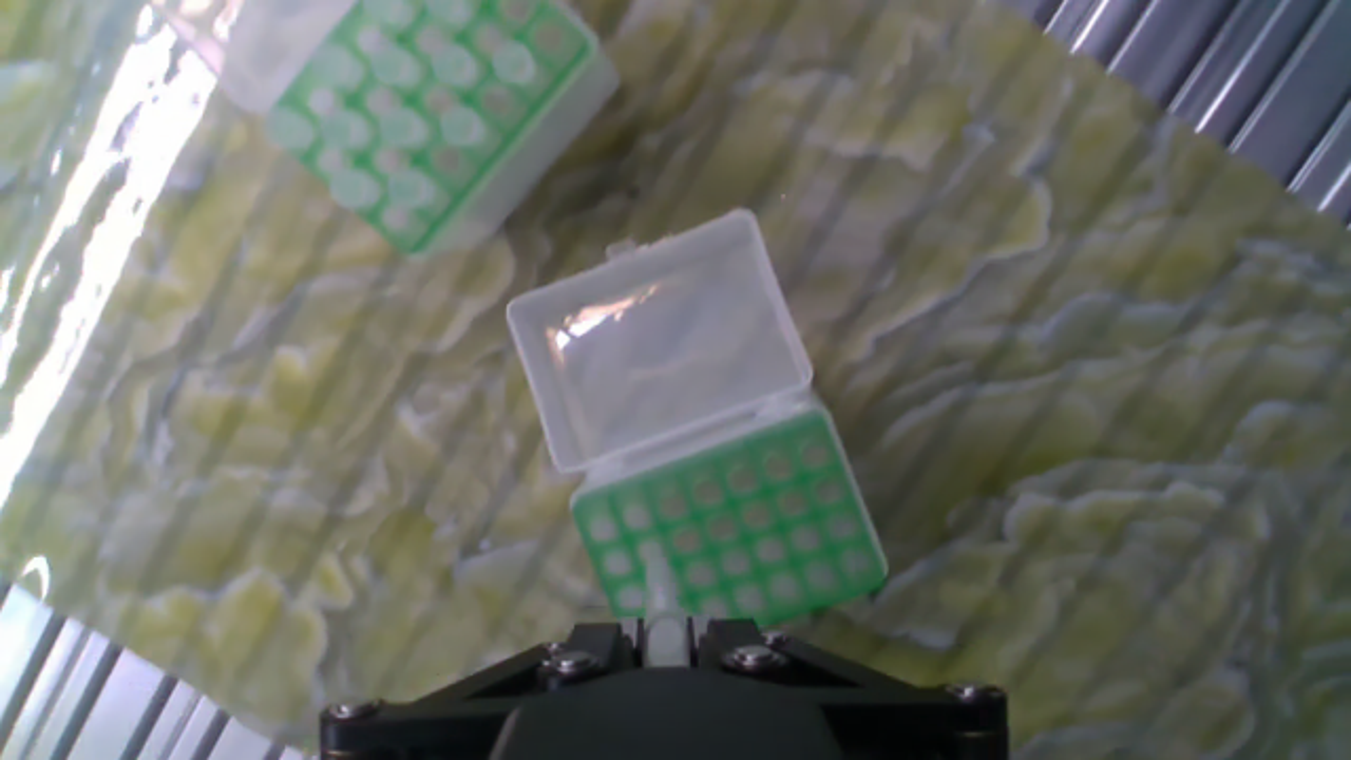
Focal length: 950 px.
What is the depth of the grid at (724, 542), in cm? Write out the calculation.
Real size ≈ 12.2 cm
Edges: (604, 586), (856, 495)
Size in the image = sqrt((856 - 604)^2 + (586 - 495)^2) = 268 px
Depth = focal length * real size / size in the image = 950 * 12.2 / 268 = 43.2 cm
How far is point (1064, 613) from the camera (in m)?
0.564
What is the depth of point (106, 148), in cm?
54.8
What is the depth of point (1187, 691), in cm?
56.8
